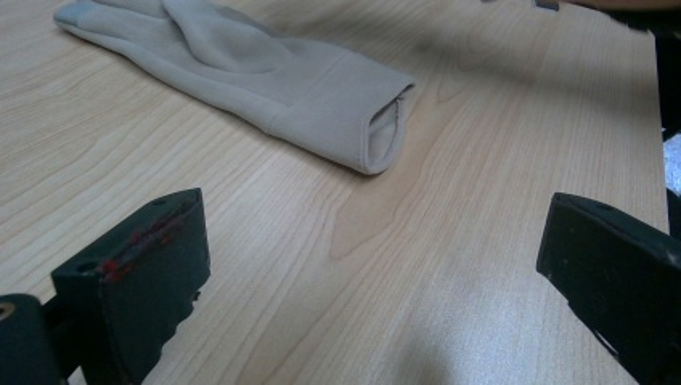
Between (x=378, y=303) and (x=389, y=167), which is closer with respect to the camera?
(x=378, y=303)

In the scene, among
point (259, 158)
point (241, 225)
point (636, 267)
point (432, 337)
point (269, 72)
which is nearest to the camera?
point (636, 267)

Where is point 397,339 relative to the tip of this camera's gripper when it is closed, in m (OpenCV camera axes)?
(0.010, 0.044, 0.008)

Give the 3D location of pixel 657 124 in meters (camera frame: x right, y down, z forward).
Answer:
(0.199, -0.043, 0.217)

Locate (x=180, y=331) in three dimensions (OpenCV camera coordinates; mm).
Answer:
(-54, 47, 117)

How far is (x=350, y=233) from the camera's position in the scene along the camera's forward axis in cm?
14.7

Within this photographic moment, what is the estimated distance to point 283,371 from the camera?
11.2 cm

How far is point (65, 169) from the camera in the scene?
0.516 ft

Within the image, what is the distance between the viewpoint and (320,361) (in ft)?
0.38

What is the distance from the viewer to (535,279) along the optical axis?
0.14 m

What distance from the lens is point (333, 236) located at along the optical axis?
0.15 meters

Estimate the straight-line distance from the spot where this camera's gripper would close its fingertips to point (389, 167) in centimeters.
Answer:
6.6

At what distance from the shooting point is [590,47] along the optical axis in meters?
0.28

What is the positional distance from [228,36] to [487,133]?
16.6 centimetres

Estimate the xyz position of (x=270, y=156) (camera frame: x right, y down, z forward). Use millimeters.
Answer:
(-35, -18, 172)

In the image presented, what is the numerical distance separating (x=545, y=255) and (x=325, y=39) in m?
0.22

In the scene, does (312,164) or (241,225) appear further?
(312,164)

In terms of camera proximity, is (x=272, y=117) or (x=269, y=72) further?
(x=269, y=72)

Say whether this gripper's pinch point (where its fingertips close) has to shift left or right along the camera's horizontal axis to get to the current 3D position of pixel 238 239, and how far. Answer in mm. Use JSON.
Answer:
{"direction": "left", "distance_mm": 51}

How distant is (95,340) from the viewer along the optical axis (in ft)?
0.18

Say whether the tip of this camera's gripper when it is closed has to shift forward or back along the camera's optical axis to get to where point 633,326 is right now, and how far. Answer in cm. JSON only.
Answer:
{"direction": "back", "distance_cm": 4.7}

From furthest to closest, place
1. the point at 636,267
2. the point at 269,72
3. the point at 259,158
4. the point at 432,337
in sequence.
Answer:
the point at 269,72 → the point at 259,158 → the point at 432,337 → the point at 636,267

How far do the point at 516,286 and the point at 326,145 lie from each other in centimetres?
10.3

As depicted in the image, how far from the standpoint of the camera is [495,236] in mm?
153

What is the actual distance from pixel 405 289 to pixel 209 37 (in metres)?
0.19

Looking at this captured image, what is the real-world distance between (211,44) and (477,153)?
0.17m

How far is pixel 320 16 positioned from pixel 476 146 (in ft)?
0.55
